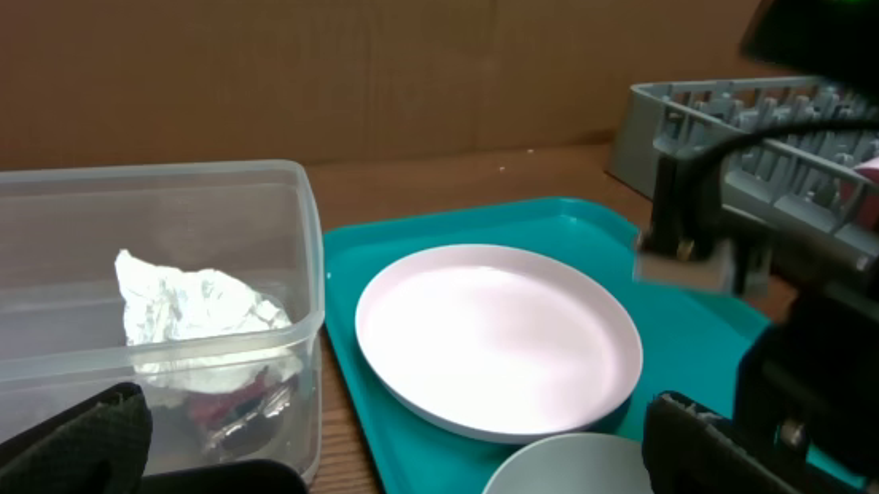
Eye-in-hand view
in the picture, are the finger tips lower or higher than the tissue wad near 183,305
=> lower
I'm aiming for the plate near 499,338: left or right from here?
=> right
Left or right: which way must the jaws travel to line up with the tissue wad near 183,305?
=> left
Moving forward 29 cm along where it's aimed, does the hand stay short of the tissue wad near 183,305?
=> nope
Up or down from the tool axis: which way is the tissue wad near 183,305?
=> down
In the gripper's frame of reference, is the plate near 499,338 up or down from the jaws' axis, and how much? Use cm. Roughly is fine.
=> down: 15 cm
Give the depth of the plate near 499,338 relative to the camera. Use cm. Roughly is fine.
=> about 36 cm
